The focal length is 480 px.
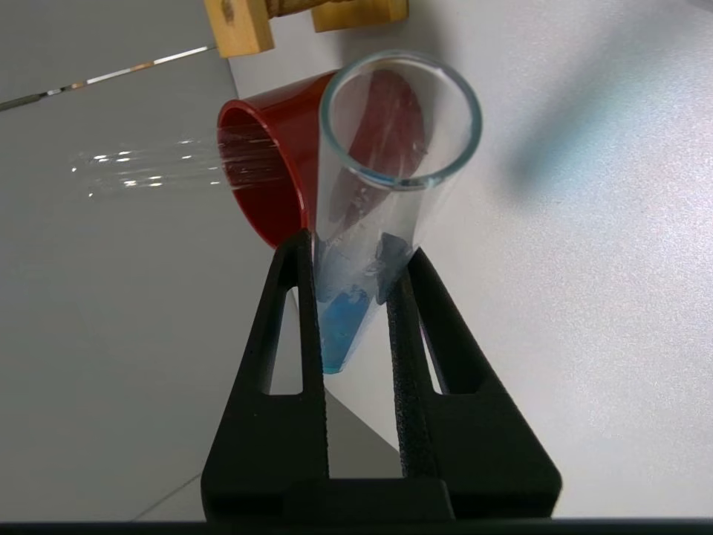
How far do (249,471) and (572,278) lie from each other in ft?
0.676

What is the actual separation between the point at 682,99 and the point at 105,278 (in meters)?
0.401

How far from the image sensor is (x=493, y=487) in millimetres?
68

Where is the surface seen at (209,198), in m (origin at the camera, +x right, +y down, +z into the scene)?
(-0.137, -0.064, 0.431)

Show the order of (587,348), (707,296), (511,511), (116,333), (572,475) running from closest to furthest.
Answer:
1. (511,511)
2. (707,296)
3. (587,348)
4. (572,475)
5. (116,333)

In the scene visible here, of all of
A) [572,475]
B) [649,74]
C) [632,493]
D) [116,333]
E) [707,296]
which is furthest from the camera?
[116,333]

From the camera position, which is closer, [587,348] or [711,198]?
[711,198]

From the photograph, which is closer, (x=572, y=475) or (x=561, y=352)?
(x=561, y=352)

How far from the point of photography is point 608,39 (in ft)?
0.582

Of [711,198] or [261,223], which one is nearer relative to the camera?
[711,198]

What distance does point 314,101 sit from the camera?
0.224 meters

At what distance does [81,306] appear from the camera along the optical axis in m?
0.389

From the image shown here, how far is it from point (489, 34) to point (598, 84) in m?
0.052

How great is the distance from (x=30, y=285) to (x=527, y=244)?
364 millimetres

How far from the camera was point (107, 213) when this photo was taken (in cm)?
37.8

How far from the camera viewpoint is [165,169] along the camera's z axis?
39.7 cm

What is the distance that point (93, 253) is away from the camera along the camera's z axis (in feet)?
1.253

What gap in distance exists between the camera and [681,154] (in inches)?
7.00

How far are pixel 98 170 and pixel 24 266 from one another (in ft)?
0.312

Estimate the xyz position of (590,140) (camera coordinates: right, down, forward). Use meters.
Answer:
(0.092, -0.051, 0.200)

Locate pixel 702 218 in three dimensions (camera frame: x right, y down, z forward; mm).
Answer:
(122, -17, 182)

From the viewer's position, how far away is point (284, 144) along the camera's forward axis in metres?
0.206

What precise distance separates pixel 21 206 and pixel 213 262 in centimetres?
17.0
